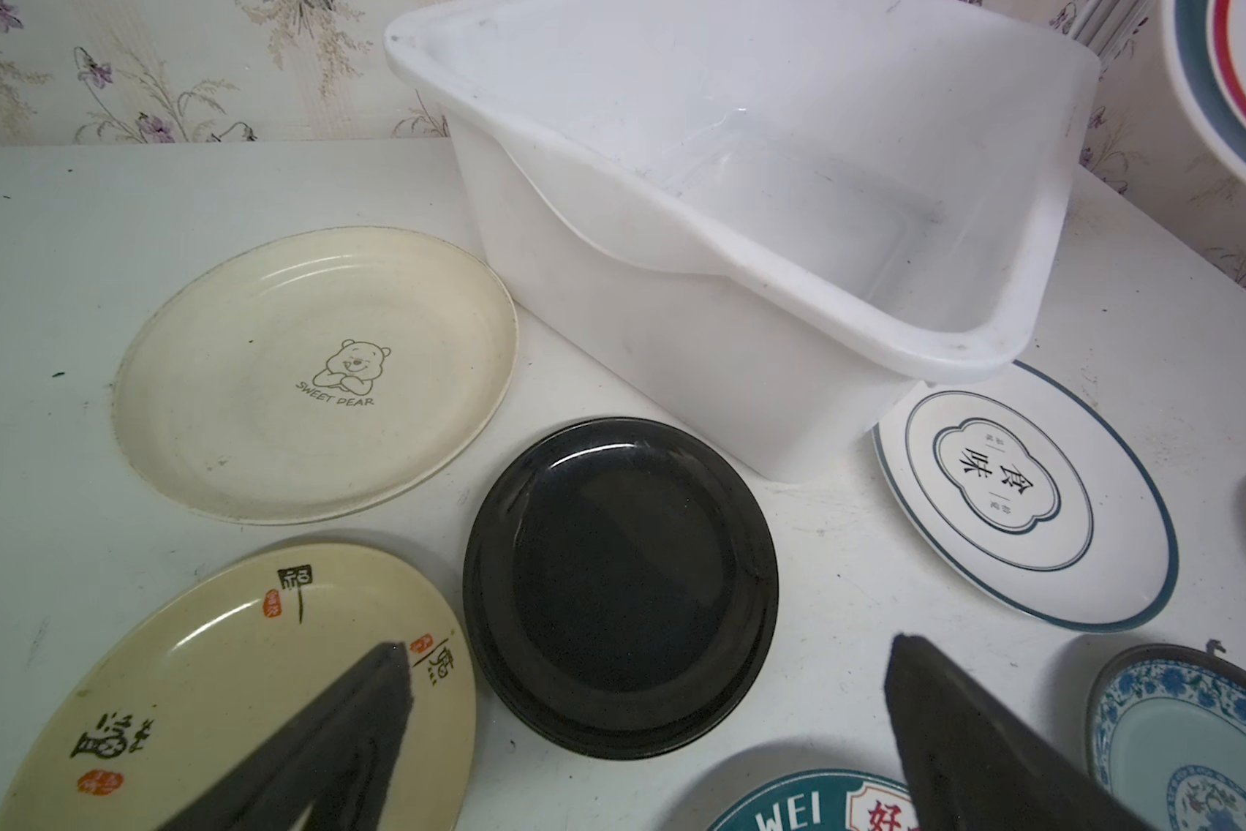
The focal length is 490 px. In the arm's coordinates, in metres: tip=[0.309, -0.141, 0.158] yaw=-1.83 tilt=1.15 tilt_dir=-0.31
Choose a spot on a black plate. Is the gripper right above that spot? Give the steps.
Black plate: at (620, 573)
Spot straight below the gripper: (613, 748)
Error right in the image ~ 0.001 m
Error up in the image ~ 0.070 m
Image right, in the arm's axes = (cos(yaw), sin(yaw)) = (cos(-1.83), sin(-1.83)) = (-0.256, -0.967)
Image up, in the arm's axes = (-sin(yaw), cos(yaw)) = (0.967, -0.256)
Move = error right * image right + error up * image up = 0.001 * (-0.256, -0.967) + 0.070 * (0.967, -0.256) = (0.067, -0.019) m
Goal = tip + move = (0.309, -0.141) + (0.067, -0.019) = (0.376, -0.160) m
Distance to move = sqrt(0.067**2 + (-0.019)**2) = 0.070 m
Lined up (within 0.02 m)? 0.070 >= 0.02, so no
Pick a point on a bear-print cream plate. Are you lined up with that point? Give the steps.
Bear-print cream plate: at (308, 381)
Spot straight below the gripper: (613, 748)
Error right in the image ~ -0.188 m
Error up in the image ~ 0.171 m
Image right, in the arm's axes = (cos(yaw), sin(yaw)) = (cos(-1.83), sin(-1.83)) = (-0.256, -0.967)
Image up, in the arm's axes = (-sin(yaw), cos(yaw)) = (0.967, -0.256)
Move = error right * image right + error up * image up = -0.188 * (-0.256, -0.967) + 0.171 * (0.967, -0.256) = (0.213, 0.138) m
Goal = tip + move = (0.309, -0.141) + (0.213, 0.138) = (0.522, -0.003) m
Distance to move = sqrt(0.213**2 + 0.138**2) = 0.254 m
Lined up (within 0.02 m)? 0.254 >= 0.02, so no
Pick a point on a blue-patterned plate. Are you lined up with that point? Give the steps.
Blue-patterned plate: at (1205, 750)
Spot straight below the gripper: (613, 748)
Error right in the image ~ 0.284 m
Error up in the image ~ 0.001 m
Image right, in the arm's axes = (cos(yaw), sin(yaw)) = (cos(-1.83), sin(-1.83)) = (-0.256, -0.967)
Image up, in the arm's axes = (-sin(yaw), cos(yaw)) = (0.967, -0.256)
Move = error right * image right + error up * image up = 0.284 * (-0.256, -0.967) + 0.001 * (0.967, -0.256) = (-0.072, -0.275) m
Goal = tip + move = (0.309, -0.141) + (-0.072, -0.275) = (0.237, -0.416) m
Distance to move = sqrt((-0.072)**2 + (-0.275)**2) = 0.284 m
Lined up (within 0.02 m)? 0.284 >= 0.02, so no
